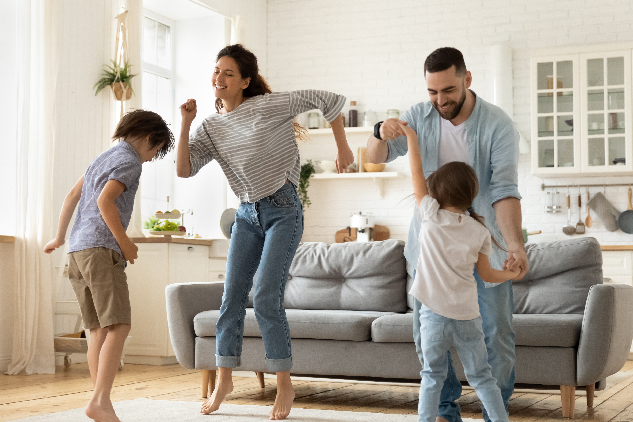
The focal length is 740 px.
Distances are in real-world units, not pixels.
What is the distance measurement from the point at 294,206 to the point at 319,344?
2.91ft

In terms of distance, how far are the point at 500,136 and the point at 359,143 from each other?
458 cm

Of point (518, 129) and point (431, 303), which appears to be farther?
point (518, 129)

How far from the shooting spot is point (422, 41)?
6668 mm

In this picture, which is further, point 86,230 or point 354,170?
point 354,170

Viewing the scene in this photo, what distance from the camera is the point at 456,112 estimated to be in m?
2.25

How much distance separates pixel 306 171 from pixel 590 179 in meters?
2.42

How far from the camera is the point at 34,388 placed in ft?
11.6

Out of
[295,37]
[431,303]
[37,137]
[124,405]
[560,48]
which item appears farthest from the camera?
[295,37]

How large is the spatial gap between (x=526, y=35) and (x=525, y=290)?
3681mm

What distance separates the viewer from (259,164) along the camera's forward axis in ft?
8.29

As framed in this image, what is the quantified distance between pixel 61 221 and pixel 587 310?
6.38 feet

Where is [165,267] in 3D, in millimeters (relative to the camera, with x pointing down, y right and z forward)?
(372, -985, 4784)

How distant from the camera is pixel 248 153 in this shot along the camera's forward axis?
2.53 meters

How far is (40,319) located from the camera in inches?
164

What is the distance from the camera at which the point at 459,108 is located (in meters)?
2.25

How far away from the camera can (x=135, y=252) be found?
2277 millimetres

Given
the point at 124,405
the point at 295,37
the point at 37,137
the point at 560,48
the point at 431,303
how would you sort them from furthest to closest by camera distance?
the point at 295,37 → the point at 560,48 → the point at 37,137 → the point at 124,405 → the point at 431,303

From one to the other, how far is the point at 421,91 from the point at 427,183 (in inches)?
180

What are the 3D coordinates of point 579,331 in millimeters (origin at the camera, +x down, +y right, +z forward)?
(464, 1012, 2860)

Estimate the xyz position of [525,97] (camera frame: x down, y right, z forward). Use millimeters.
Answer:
(-975, 1785, 6365)

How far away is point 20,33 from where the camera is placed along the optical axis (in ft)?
14.1

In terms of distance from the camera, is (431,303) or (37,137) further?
(37,137)
